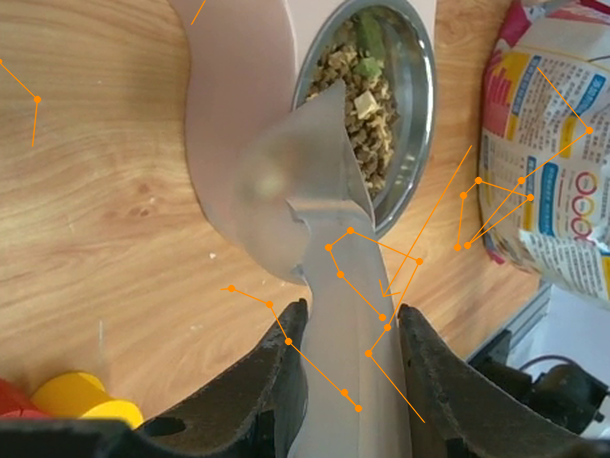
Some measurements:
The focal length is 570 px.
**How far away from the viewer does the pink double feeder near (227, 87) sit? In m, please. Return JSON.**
{"estimate_m": 0.259}

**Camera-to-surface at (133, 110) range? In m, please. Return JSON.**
{"estimate_m": 0.251}

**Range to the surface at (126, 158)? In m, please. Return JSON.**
{"estimate_m": 0.254}

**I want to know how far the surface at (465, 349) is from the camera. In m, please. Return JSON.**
{"estimate_m": 0.660}

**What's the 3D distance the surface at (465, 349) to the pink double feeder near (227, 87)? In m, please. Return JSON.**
{"estimate_m": 0.505}

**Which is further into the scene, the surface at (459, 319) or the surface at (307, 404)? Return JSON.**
{"estimate": "surface at (459, 319)"}

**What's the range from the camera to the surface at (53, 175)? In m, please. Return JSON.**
{"estimate_m": 0.231}

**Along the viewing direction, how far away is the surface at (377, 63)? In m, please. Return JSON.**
{"estimate_m": 0.331}

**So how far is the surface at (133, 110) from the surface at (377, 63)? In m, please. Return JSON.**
{"estimate_m": 0.148}

